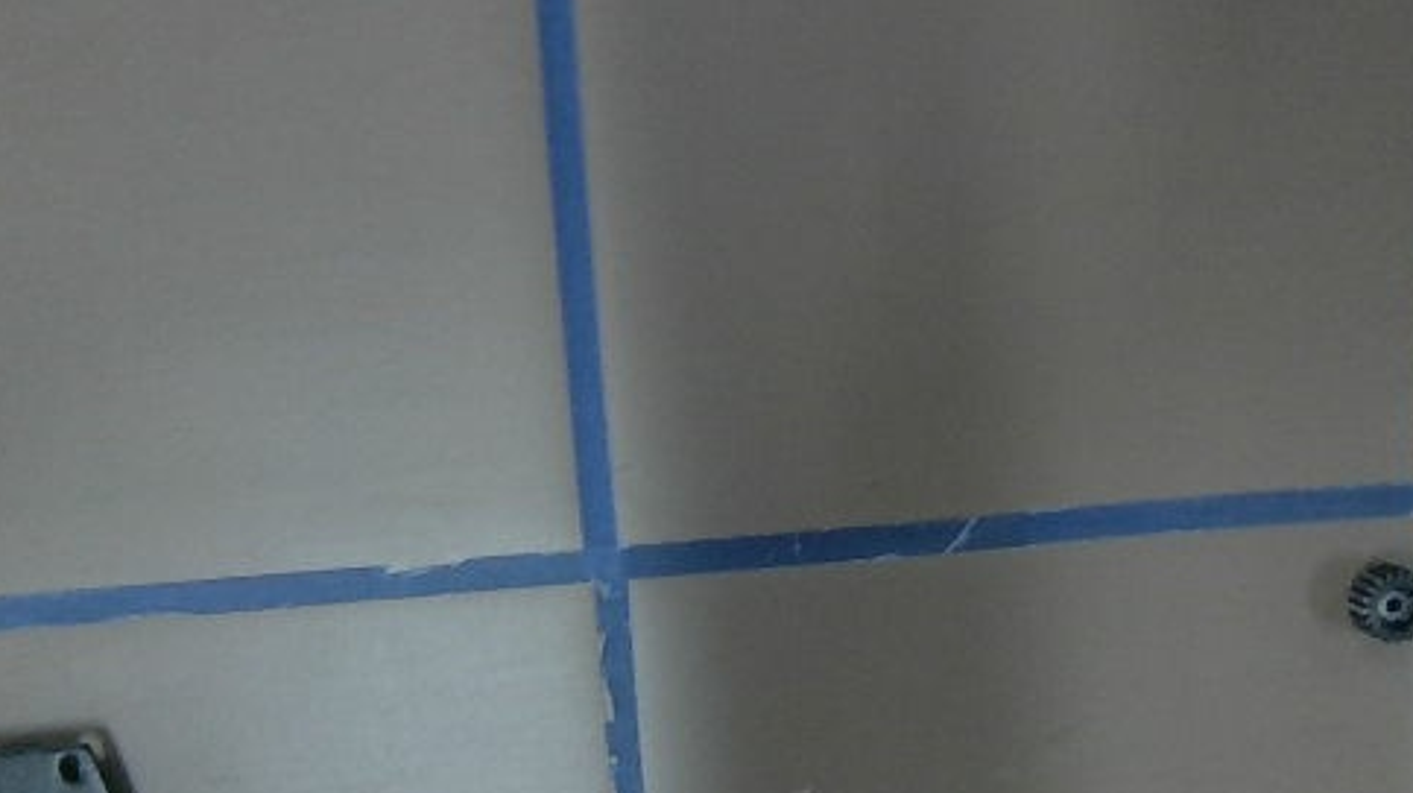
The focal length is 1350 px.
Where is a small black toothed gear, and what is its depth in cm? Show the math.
Position in the image: (1391, 595)
Edges: (1380, 640), (1398, 566)
Size in the image = √((1398 − 1380)² + (640 − 566)²) = 76 px
True size ≈ 2.2 cm
Distance from the camera = focal length × true size / size in the image = 1350 × 2.2 / 76 = 39.1 cm
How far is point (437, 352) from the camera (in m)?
0.38
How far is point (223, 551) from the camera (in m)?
0.39
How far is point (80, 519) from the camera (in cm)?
38.2
